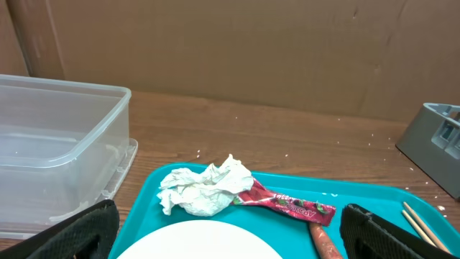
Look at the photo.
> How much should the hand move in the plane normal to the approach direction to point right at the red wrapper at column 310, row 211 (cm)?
right: 10 centimetres, down: 14 centimetres
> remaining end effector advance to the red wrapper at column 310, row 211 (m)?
0.14 metres
